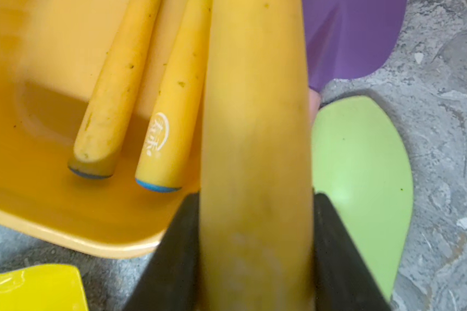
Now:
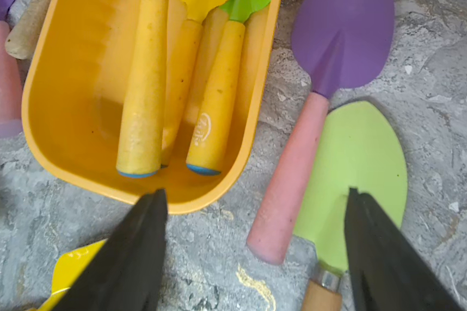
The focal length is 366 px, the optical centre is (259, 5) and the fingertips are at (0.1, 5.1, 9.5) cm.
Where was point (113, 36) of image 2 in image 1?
[41, 1]
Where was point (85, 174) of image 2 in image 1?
out of view
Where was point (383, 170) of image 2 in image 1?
[383, 182]
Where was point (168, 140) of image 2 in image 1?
[113, 143]
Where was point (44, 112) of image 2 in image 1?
out of view
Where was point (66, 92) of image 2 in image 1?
out of view
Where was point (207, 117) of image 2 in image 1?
[164, 118]
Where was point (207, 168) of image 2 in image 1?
[162, 185]
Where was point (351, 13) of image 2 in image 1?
out of view
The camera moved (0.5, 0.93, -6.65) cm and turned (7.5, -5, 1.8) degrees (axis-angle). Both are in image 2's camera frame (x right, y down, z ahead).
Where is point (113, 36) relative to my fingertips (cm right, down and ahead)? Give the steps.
In image 1: (41, 1)
Lens distortion: small
Without the rotation = (41, 1) rotated by (-7.5, 5, -1.8) degrees = (81, 54)
Disparity in x = 81 - 113 = -32 px
Pixels from centre = 81 - 259 = -178 px
Depth = (focal length × move right - pixels from centre × move ahead) / disparity = (366 × 0.5 - (-178) × (-6.65)) / (-32) = (183 - 1183.7) / (-32) = -1000.7 / (-32) = 31.3 cm
Right of the camera ≈ -12.4 cm
Down from the camera ≈ 2.5 cm
Offset = (right, down, depth) - fingertips = (-12.4, 2.5, 31.3) - (0.1, 5.1, 9.5) = (-12.5, -2.6, 21.8) cm
Between the fingers? no
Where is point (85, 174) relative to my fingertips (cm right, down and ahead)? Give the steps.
In image 1: out of view, so can't triangulate
Estimated depth ≈ 23.7 cm
Right of the camera ≈ -11.3 cm
Down from the camera ≈ 10.2 cm
Offset = (right, down, depth) - fingertips = (-11.3, 10.2, 23.7) - (0.1, 5.1, 9.5) = (-11.4, 5.1, 14.2) cm
Between the fingers? no
